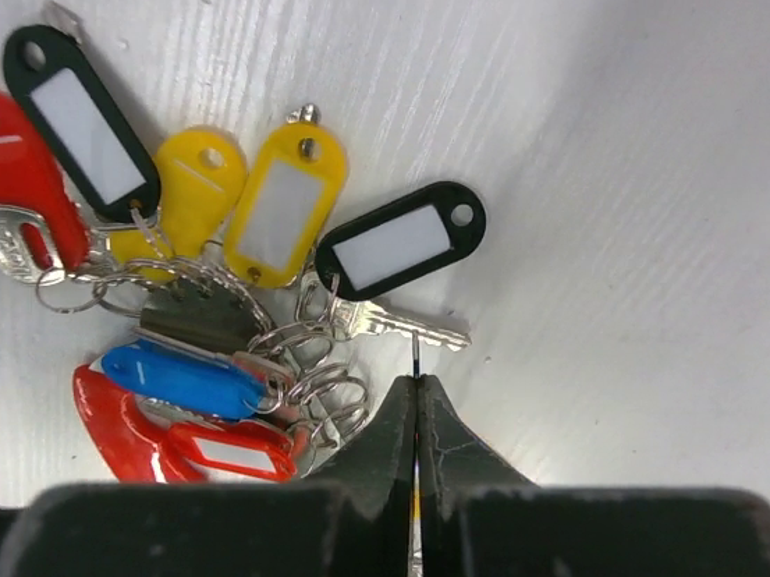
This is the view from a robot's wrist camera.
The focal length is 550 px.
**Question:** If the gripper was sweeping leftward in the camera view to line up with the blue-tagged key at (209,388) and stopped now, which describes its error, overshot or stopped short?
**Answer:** Stopped short

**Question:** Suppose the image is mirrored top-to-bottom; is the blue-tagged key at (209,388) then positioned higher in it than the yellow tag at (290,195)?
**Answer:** Yes

